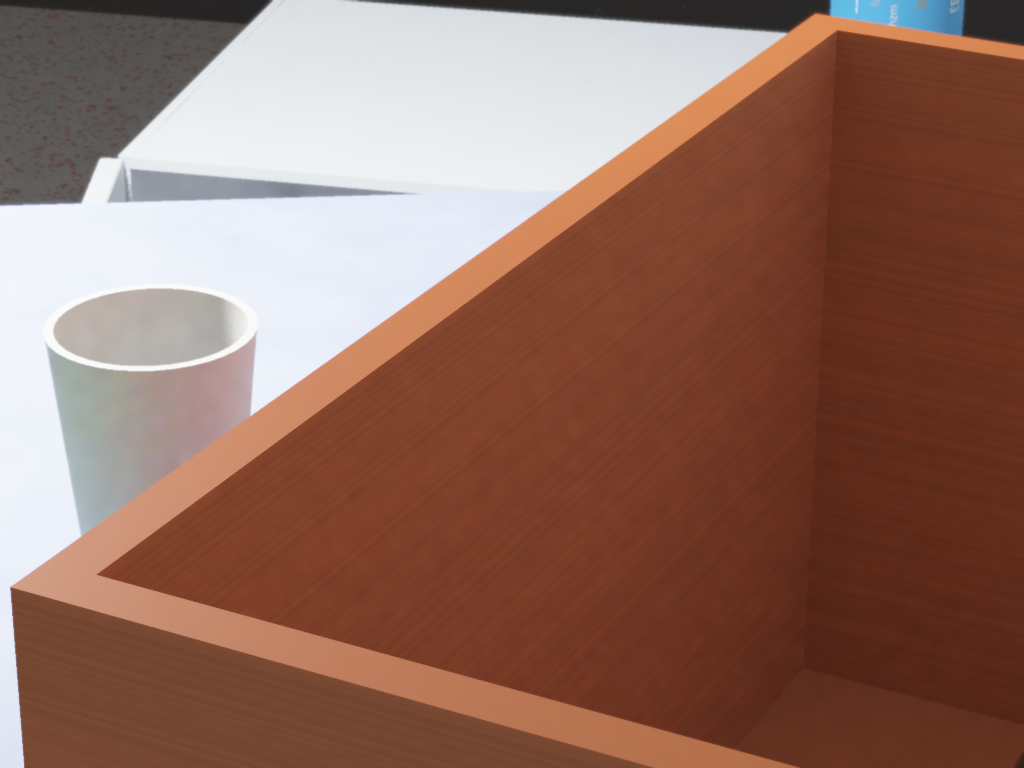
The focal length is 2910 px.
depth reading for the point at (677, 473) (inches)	32.0
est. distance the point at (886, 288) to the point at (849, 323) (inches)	0.7
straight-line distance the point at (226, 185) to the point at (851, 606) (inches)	40.9
